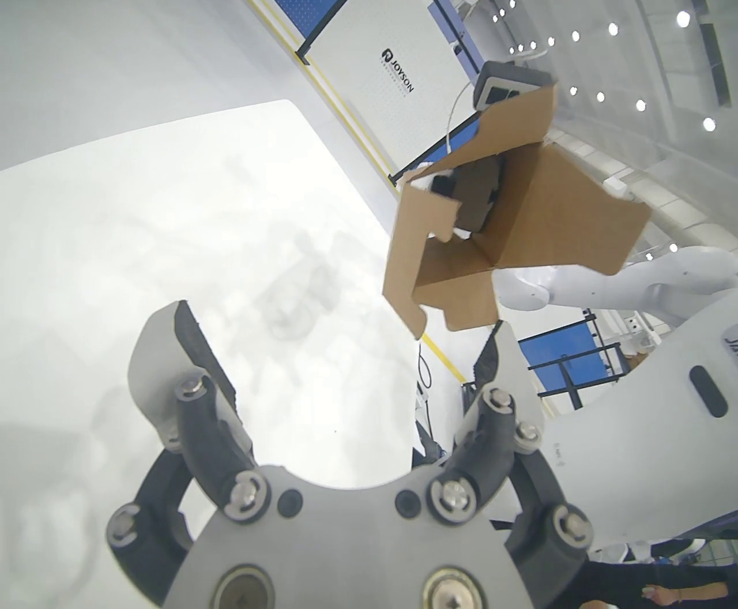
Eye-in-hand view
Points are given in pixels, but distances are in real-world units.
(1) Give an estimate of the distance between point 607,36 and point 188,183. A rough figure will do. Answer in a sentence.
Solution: The Euclidean distance from point 607,36 to point 188,183 measures 6139 mm.
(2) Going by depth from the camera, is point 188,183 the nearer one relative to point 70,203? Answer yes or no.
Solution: No
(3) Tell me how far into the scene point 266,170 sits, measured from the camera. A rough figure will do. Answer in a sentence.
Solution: By my estimate, point 266,170 is 444 mm from the camera.
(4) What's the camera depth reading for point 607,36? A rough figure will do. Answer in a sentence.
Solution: Point 607,36 appears at a camera distance of 3350 mm.
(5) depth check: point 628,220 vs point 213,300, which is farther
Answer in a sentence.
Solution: Measured from the camera, the farther of point 628,220 and point 213,300 is point 213,300.
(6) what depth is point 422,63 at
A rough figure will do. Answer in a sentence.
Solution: In this image, the depth of point 422,63 is roughly 2301 mm.
